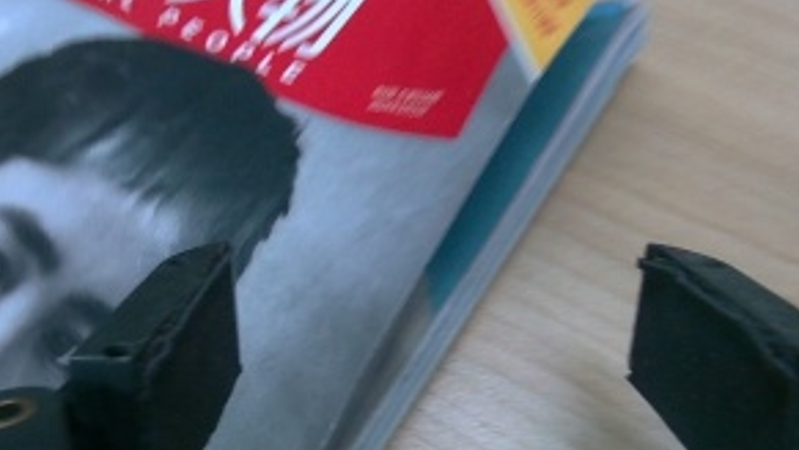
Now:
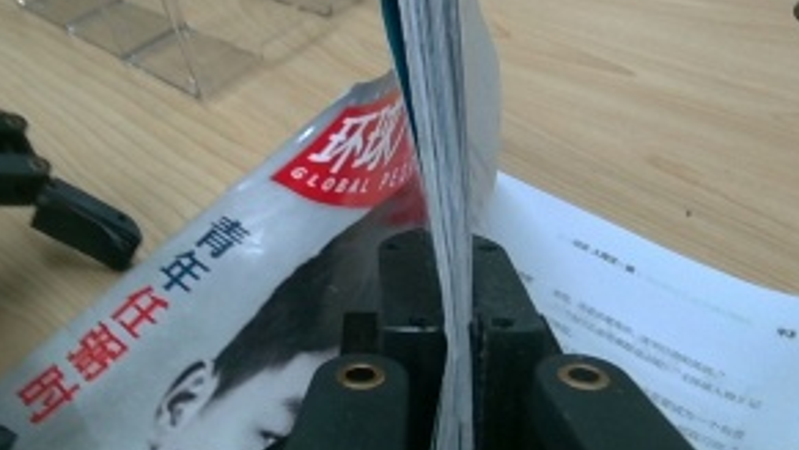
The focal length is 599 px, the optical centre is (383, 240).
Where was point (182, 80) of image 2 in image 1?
out of view
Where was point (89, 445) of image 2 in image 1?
out of view
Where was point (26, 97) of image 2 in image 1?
out of view
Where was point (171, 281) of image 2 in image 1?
out of view
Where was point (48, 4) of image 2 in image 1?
out of view
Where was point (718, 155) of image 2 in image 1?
out of view
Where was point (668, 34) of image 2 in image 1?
out of view
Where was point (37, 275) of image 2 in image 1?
out of view
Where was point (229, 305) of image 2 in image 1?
out of view
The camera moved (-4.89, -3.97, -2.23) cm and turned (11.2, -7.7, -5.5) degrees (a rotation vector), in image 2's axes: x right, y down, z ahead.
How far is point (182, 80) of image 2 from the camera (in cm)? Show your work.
Same point in image 1: out of view, so can't triangulate
Depth ≈ 33.8 cm
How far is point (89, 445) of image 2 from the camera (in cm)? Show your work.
Same point in image 1: out of view, so can't triangulate
Depth ≈ 18.6 cm
